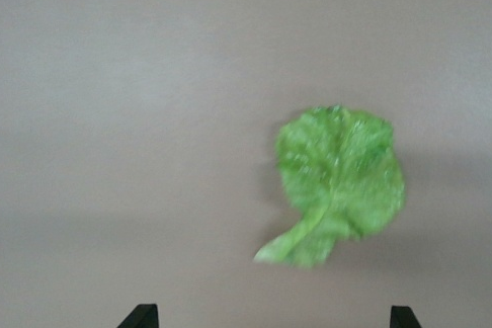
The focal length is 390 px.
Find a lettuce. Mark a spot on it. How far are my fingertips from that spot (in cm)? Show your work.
Where the fingertips would meet: pixel (274, 327), depth ≈ 16.4 cm
Lettuce: pixel (339, 169), depth ≈ 35.6 cm
Ahead = object depth − fingertip depth = 35.6 − 16.4 = 19.2 cm
Right of the fingertips ≈ 4.7 cm
Down from the fingertips ≈ -7.1 cm
Total distance = √(ahead² + right² + down²) = √(19.2² + 4.7² + (-7.1)²) = 21.0 cm
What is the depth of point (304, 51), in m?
0.350
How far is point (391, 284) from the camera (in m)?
0.390
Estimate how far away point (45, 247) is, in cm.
36.8
